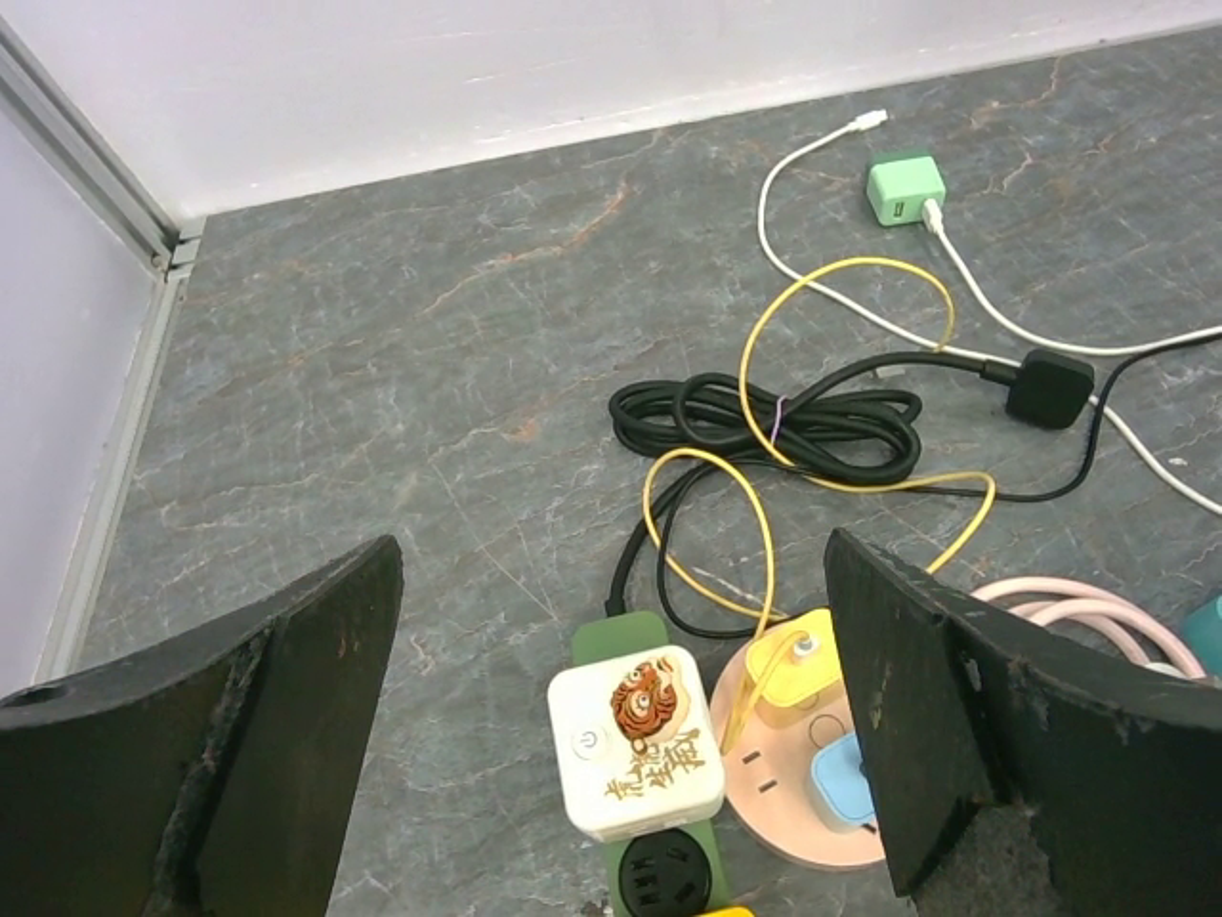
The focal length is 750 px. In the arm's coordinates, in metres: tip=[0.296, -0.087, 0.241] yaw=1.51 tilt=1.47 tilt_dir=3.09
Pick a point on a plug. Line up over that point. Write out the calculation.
Plug: pixel (663, 868)
Spot straight below the gripper: (670, 732)
Error right in the image: about -0.010 m
Error up in the image: about -0.038 m
Image right, in the arm's axes = (cos(yaw), sin(yaw)) = (cos(1.51), sin(1.51)) = (0.061, 0.998)
Image up, in the arm's axes = (-sin(yaw), cos(yaw)) = (-0.998, 0.061)
Move = error right * image right + error up * image up = -0.010 * (0.061, 0.998) + (-0.038) * (-0.998, 0.061) = (0.037, -0.012) m
Goal = tip + move = (0.296, -0.087) + (0.037, -0.012) = (0.333, -0.099) m
Distance to move = sqrt(0.037^2 + (-0.012)^2) = 0.039 m
Lined up to begin with (within 0.02 m)? 0.039 >= 0.02, so no
